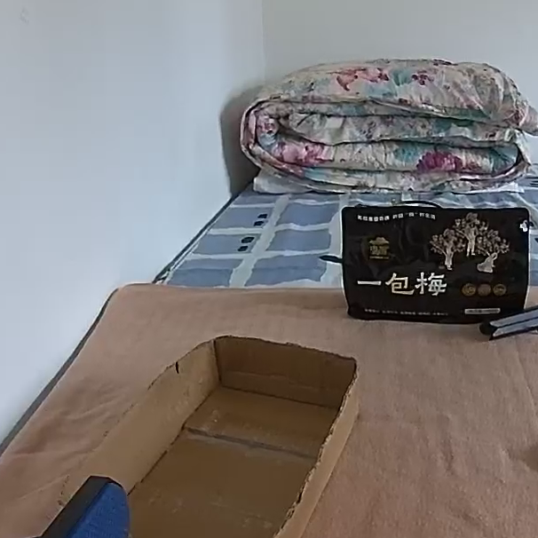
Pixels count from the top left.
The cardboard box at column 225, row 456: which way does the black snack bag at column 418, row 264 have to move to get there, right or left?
left
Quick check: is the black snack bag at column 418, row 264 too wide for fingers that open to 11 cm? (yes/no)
yes
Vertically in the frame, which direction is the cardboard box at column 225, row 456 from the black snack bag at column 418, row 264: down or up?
down
